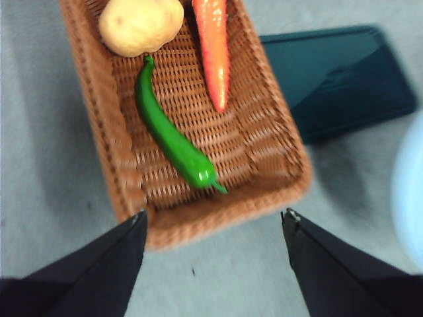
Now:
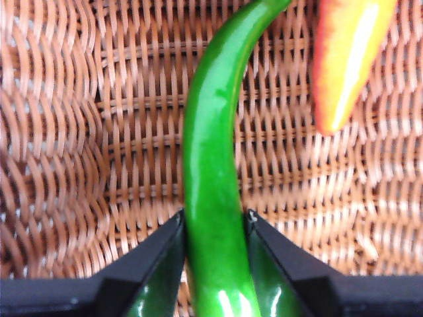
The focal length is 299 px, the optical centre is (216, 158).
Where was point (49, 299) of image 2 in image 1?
on the gripper
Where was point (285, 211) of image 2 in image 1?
[208, 149]
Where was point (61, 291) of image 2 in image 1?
on the gripper
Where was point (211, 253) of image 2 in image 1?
[183, 146]
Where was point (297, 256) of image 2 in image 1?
on the gripper
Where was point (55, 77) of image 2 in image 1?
[105, 99]
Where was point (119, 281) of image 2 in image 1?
on the gripper
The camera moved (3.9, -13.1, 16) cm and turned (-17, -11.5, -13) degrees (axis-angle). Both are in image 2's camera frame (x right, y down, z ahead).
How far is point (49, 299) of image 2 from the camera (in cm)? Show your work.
Same point in image 1: it moves with the camera, so can't triangulate
Depth by eye ~ 6.5 cm
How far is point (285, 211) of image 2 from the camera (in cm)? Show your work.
Same point in image 1: (208, 149)
Lens distortion: small
Corrected for the turn = (208, 149) rotated by (17, 11.5, 13) degrees = (283, 62)
Disparity in y = 62 - 211 = -149 px
Pixels from centre = 62 - 158 = -96 px
Depth = (focal length * move down - pixels from centre * move ahead) / disparity = (299 * (-13.1) - (-96) * 16) / (-149) = (-3916.9 - (-1536)) / (-149) = -2380.9 / (-149) = 16.0 cm
